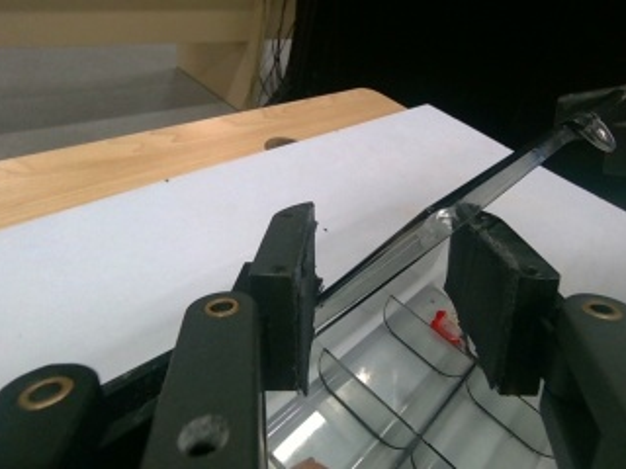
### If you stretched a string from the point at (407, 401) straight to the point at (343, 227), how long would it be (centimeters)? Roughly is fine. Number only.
14

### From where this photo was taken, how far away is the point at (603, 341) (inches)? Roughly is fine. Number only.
2

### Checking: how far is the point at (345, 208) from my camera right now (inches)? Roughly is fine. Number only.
14

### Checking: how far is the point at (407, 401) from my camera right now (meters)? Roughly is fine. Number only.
0.22

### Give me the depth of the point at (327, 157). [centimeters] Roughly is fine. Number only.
41

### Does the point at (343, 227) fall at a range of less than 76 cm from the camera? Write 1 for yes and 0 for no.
1

